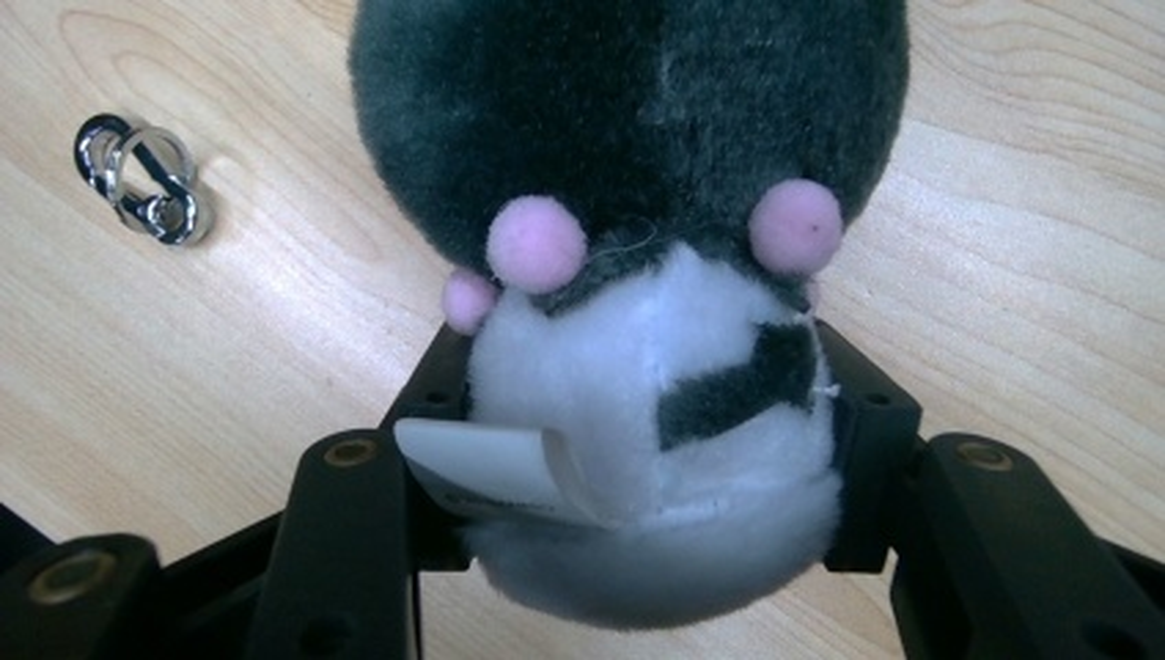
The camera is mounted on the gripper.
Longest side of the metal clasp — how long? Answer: 4.8 cm
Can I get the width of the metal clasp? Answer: 2.8 cm
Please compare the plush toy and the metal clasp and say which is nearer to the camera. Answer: the plush toy
